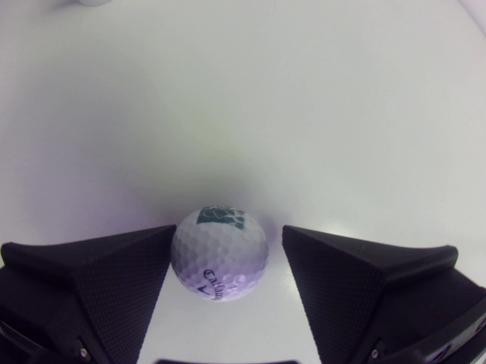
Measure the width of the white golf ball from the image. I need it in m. 0.044 m
